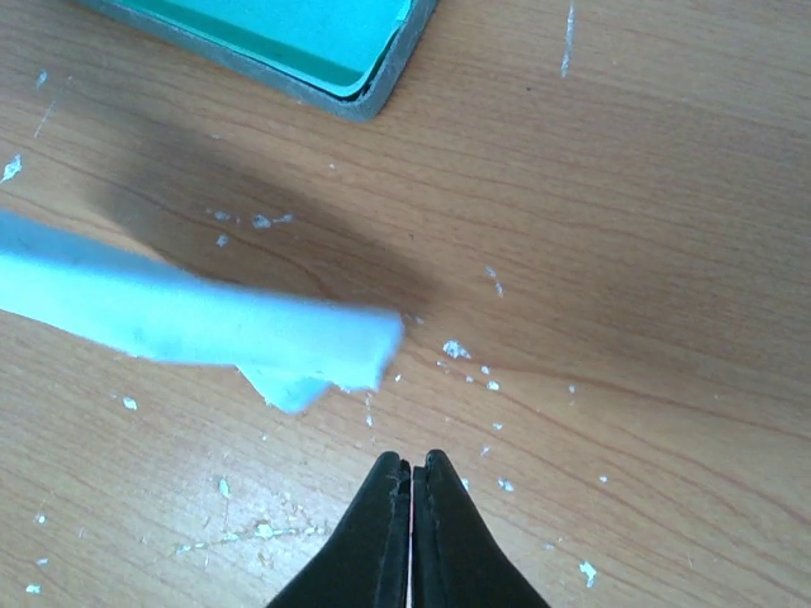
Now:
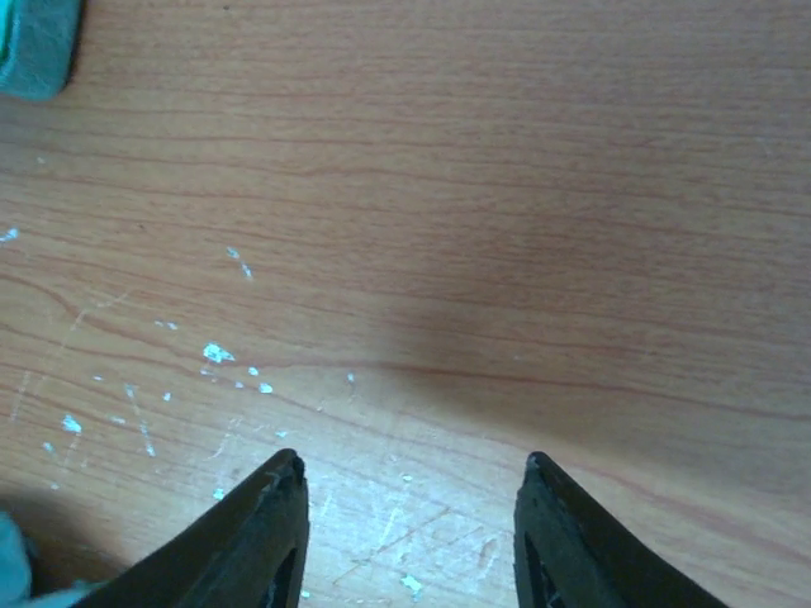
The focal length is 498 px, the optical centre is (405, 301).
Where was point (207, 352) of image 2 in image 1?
[446, 347]
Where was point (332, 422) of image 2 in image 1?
[547, 423]
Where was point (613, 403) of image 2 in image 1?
[791, 446]
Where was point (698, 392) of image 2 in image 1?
out of view
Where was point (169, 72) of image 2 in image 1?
[467, 124]
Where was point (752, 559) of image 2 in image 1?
out of view
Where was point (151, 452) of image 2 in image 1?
[369, 423]
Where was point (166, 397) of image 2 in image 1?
[397, 378]
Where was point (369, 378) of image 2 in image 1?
[588, 392]
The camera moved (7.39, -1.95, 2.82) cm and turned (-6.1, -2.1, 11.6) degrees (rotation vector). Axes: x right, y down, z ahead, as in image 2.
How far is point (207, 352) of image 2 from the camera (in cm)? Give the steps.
Match in image 1: (446, 347)
Lens distortion: small
Corrected for the turn = (446, 347) rotated by (6.1, 2.1, -11.6) degrees = (467, 283)
Disparity in x = 467 - 207 = 260 px
Pixels from centre = 467 - 405 = 62 px
Depth = (focal length * move right - pixels from centre * move ahead) / disparity = (498 * 7.39 - 62 * 2.82) / 260 = (3680.22 - 174.84) / 260 = 3505.38 / 260 = 13.5 cm
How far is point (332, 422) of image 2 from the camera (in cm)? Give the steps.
Match in image 1: (547, 423)
Lens distortion: small
Corrected for the turn = (547, 423) rotated by (6.1, 2.1, -11.6) degrees = (581, 337)
Disparity in x = 581 - 332 = 249 px
Pixels from centre = 581 - 405 = 176 px
Depth = (focal length * move right - pixels from centre * move ahead) / disparity = (498 * 7.39 - 176 * 2.82) / 249 = (3680.22 - 496.32) / 249 = 3183.9 / 249 = 12.8 cm
